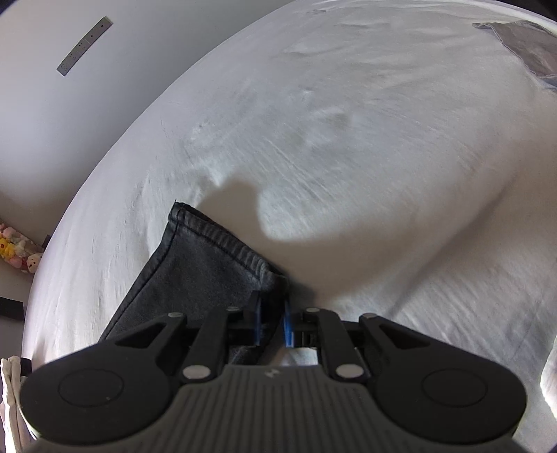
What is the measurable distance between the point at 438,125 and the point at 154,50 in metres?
1.654

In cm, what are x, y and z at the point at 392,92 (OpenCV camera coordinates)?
(11.8, -14.3, 21.4)

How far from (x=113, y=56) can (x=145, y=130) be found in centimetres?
112.1

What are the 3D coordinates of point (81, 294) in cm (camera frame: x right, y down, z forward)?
(-33.3, 10.4, 35.3)

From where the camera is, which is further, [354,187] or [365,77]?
[365,77]

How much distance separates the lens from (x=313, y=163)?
0.219m

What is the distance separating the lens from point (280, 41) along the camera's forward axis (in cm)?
43.9

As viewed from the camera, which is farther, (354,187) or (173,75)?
(173,75)

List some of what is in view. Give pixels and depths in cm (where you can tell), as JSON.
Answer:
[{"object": "grey cloth", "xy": [522, 45]}, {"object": "hem", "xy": [223, 240], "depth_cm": 20.3}, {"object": "bed", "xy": [348, 139], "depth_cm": 21.2}]

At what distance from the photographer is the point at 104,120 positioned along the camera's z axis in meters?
1.285

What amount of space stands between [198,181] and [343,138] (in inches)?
6.93

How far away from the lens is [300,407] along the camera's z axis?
47mm

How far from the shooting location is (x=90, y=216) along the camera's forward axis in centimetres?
50.3

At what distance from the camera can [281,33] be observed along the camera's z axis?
469 mm

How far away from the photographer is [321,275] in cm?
16.8

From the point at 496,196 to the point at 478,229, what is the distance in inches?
1.22

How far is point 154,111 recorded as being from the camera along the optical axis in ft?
2.112

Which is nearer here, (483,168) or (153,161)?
(483,168)
